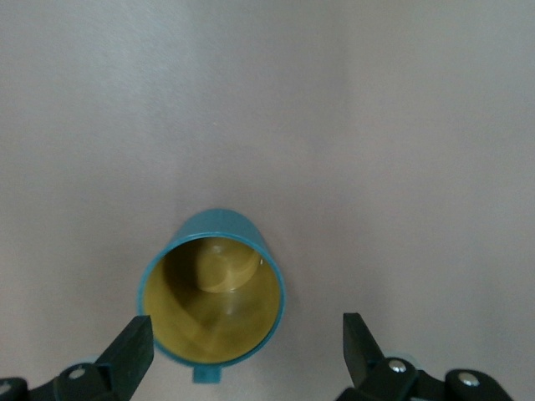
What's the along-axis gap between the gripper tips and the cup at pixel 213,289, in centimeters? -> about 9.3 cm
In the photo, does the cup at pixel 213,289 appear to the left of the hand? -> yes
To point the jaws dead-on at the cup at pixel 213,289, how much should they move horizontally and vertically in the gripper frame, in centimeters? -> left by 3.3 cm; down by 2.1 cm
